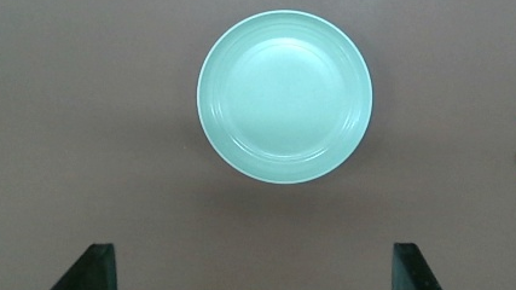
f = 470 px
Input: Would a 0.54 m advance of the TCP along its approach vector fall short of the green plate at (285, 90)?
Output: No
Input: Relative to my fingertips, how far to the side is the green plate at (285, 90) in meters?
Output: Right: 0.010 m
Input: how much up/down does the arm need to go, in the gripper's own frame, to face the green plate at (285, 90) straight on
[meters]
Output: Up: 0.013 m
